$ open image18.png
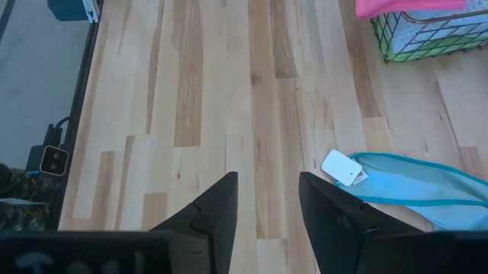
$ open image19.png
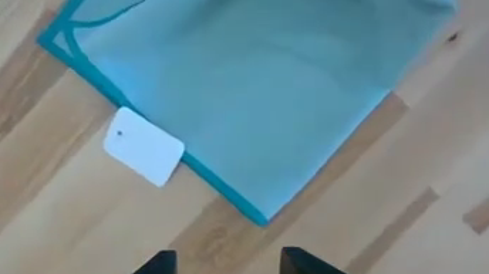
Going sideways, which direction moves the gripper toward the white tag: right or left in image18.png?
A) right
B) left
A
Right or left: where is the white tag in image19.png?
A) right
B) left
B
